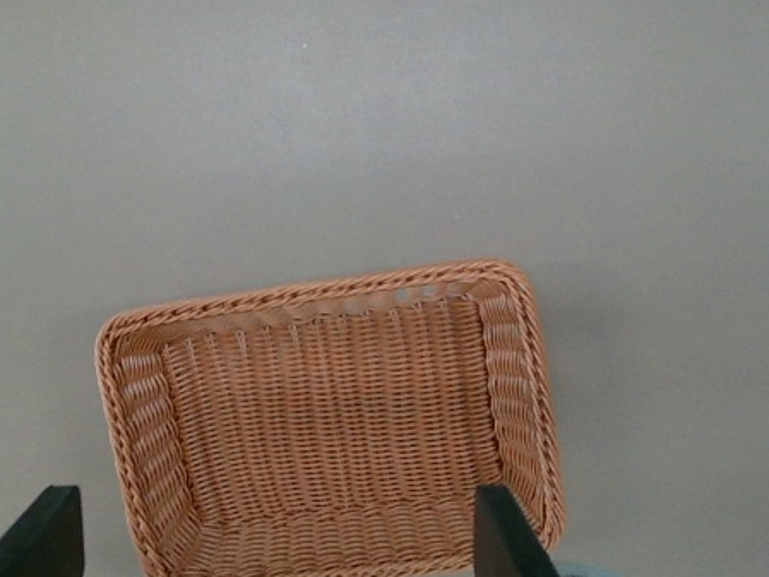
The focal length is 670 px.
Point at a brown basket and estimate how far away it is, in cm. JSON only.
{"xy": [307, 430], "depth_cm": 57.1}
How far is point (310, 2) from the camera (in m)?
0.54
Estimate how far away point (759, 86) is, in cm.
52.6
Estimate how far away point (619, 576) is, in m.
0.57
